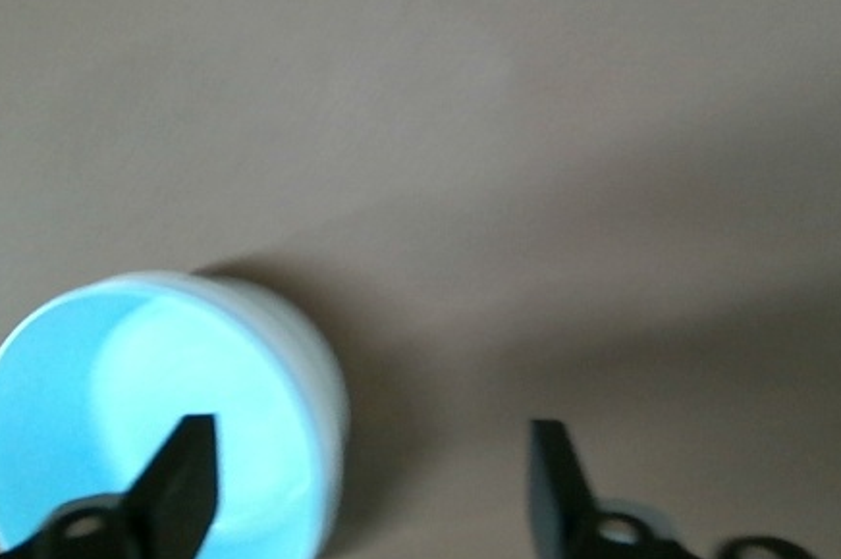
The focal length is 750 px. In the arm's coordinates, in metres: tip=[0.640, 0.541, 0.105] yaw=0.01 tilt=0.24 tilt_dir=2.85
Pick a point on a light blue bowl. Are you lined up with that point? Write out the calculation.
Light blue bowl: pixel (85, 388)
Where the gripper would land: (462, 328)
Offset right in the image ≈ -0.138 m
Offset up in the image ≈ -0.022 m
Image right, in the arm's axes = (cos(yaw), sin(yaw)) = (cos(0.01), sin(0.01)) = (1.000, 0.010)
Image up, in the arm's axes = (-sin(yaw), cos(yaw)) = (-0.010, 1.000)
Move = offset right · image right + offset up · image up = -0.138 · (1.000, 0.010) + (-0.022) · (-0.010, 1.000) = (-0.138, -0.023) m
Target = tip + move = (0.640, 0.541) + (-0.138, -0.023) = (0.502, 0.518) m
Distance to move = √((-0.138)² + (-0.023)²) = 0.140 m
Lined up (within 0.02 m)? 0.140 ≥ 0.02, so no
